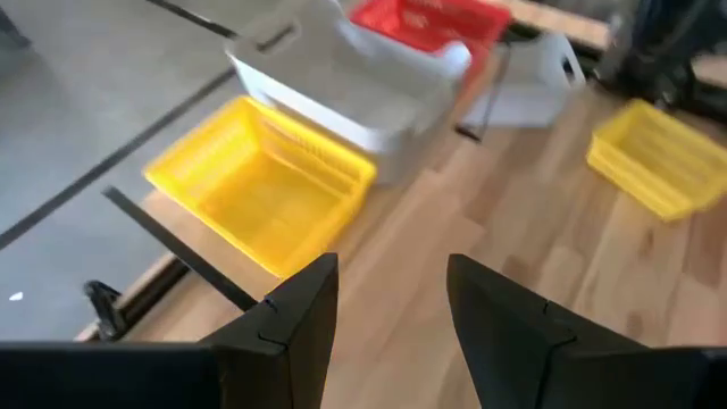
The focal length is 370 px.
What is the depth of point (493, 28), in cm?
40.7
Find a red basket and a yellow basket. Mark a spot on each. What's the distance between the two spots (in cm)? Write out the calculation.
Red basket: at (425, 23), depth ≈ 47.1 cm
Yellow basket: at (657, 158), depth ≈ 53.5 cm
Offset in the image plane ≈ 38.9 cm
Depth offset = 53.5 − 47.1 = 6.4 cm
Distance = √(offset in the image plane² + depth offset²) = √(38.9² + 6.4²) = 39.4 cm
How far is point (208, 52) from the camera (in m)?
2.144
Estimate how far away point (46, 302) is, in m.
1.315
